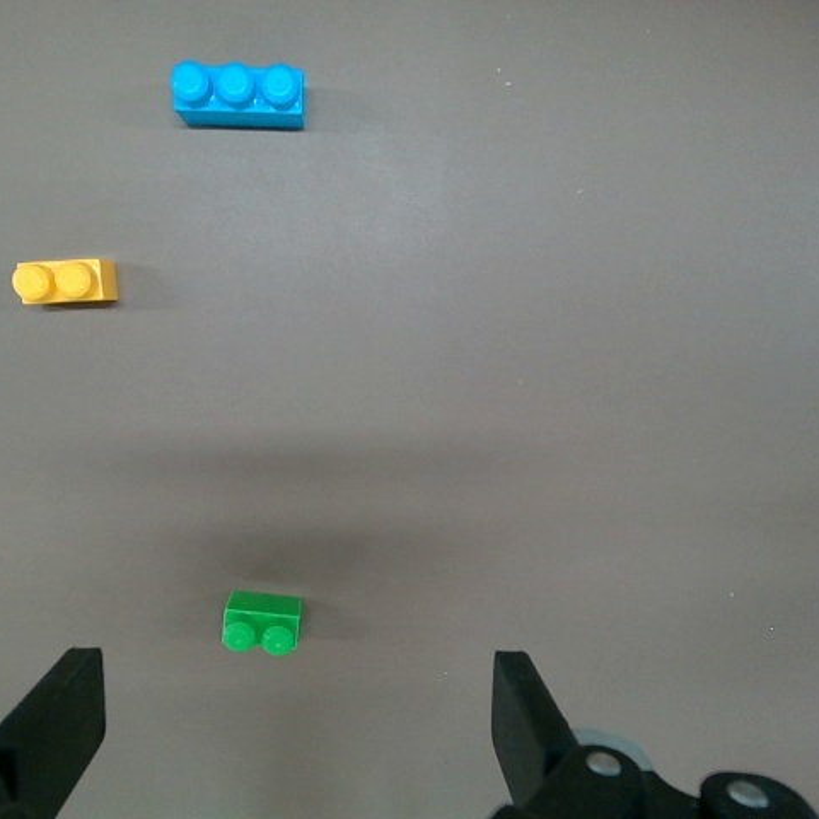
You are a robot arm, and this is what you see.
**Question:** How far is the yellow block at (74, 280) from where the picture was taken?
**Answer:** Seen from the camera, the yellow block at (74, 280) lies at a depth of 48.9 cm.

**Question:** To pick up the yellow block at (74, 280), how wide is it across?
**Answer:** The span of the yellow block at (74, 280) from edge to edge is 3.2 cm.

